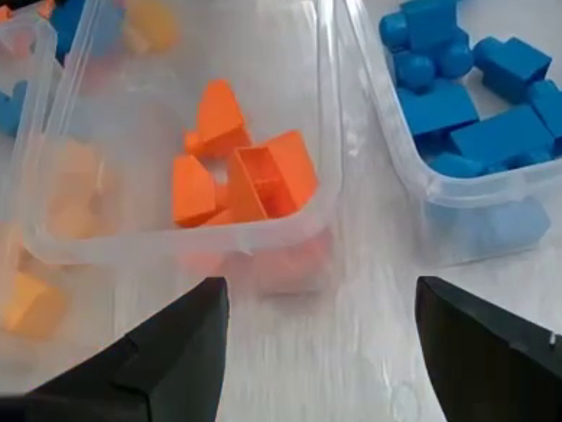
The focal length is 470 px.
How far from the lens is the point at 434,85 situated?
0.393 m

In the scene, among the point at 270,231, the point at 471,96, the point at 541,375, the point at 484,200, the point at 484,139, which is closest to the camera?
the point at 541,375

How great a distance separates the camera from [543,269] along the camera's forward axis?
338 mm

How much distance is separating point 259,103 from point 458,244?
0.241 m

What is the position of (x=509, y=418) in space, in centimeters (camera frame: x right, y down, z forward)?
(3.4, 3.1, 6.9)

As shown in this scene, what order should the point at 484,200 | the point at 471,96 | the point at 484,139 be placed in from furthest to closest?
the point at 471,96 > the point at 484,139 > the point at 484,200

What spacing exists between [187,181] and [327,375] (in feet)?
0.641

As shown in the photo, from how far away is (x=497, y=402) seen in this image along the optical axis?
0.235 feet

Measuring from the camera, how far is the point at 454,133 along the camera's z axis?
0.369m

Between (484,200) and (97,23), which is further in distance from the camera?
(97,23)

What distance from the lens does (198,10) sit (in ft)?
1.874

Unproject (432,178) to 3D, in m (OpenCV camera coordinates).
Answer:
(0.073, -0.015, 0.226)

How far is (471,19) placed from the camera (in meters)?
0.467

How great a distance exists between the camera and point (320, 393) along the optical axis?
0.331 m

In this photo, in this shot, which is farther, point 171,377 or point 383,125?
point 383,125

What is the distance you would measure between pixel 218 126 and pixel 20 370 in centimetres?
27.0

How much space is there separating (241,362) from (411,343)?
126mm

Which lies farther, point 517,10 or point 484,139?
point 517,10

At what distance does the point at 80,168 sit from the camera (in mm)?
435

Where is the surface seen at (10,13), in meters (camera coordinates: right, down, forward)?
(-0.348, -0.254, 0.600)

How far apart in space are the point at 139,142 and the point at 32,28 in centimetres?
15.4

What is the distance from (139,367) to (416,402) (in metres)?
0.296

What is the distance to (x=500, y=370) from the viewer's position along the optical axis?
7.1cm
